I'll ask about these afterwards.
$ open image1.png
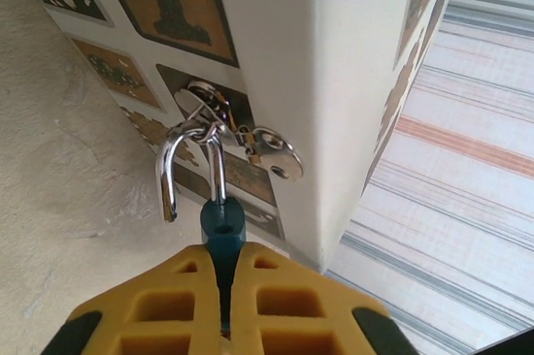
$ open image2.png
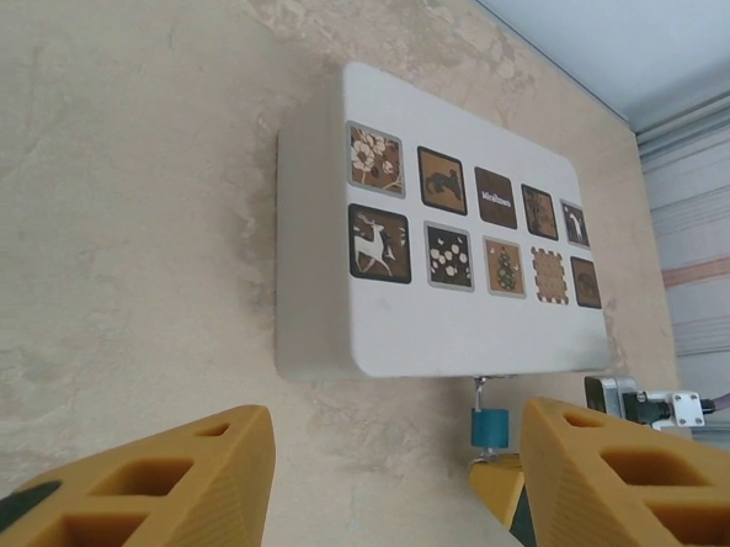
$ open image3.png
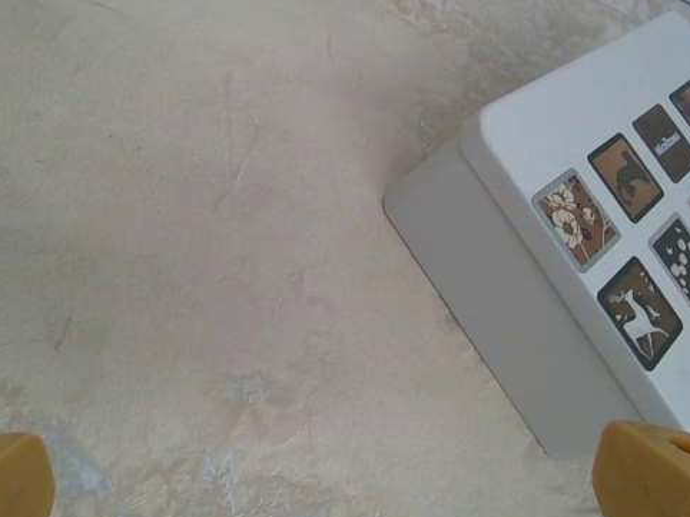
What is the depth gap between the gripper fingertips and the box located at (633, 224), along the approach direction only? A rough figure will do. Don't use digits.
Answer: Seven inches.
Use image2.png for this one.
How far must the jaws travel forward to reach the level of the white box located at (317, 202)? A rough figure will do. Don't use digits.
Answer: Seven inches.
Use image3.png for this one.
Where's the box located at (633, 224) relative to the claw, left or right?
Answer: Right.
